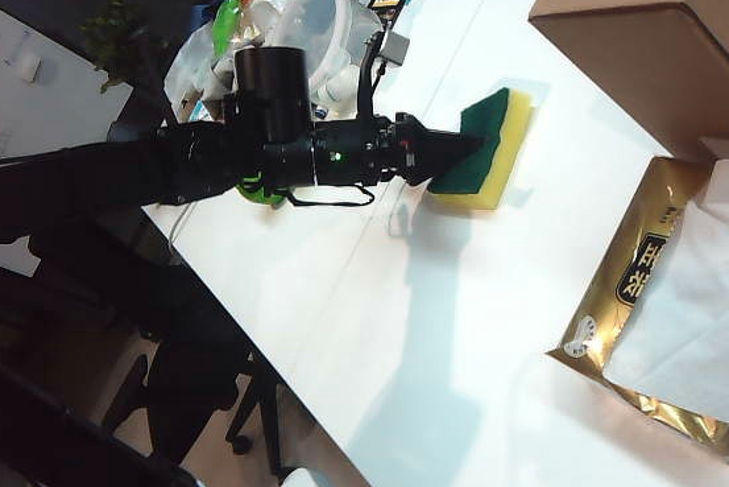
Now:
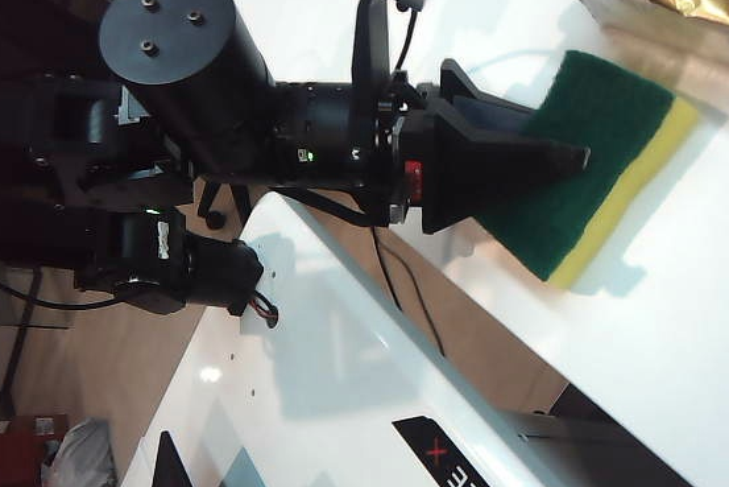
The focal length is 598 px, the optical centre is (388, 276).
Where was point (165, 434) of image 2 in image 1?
out of view
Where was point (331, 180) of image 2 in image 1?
moved
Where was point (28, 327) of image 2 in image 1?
out of view
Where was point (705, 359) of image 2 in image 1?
out of view
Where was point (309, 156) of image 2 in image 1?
moved
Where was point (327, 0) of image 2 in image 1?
[363, 305]
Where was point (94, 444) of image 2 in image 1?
out of view
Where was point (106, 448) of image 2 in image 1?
out of view
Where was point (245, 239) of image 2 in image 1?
out of view
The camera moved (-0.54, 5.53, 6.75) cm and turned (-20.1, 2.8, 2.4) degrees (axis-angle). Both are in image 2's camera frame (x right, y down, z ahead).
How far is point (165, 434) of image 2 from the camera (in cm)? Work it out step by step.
Same point in image 1: out of view, so can't triangulate
Estimated depth ≈ 50.3 cm
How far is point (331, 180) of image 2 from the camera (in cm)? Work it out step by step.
Same point in image 1: it moved, so can't triangulate
Estimated depth ≈ 29.6 cm
